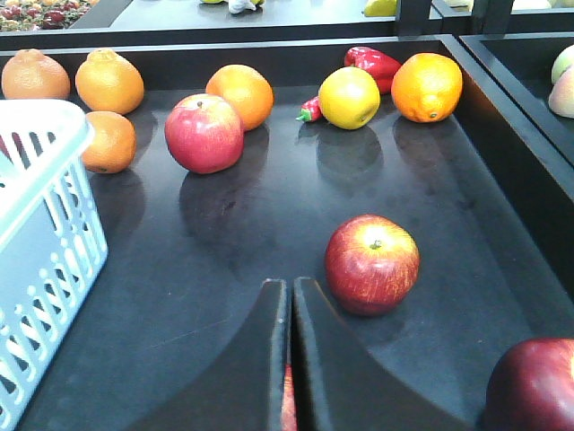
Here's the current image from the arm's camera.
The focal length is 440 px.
To grasp the red apple at (372, 262), what opening width is needed?
Options: 0.074 m | 0.047 m
-> 0.074 m
Do you think the red pepper at (372, 63) or the red apple at (372, 262) is closer to the camera?
Options: the red pepper | the red apple
-> the red apple
Could you estimate how far the lemon at (349, 98) is from the camera?
Options: 0.594 m | 1.096 m | 2.023 m
-> 0.594 m
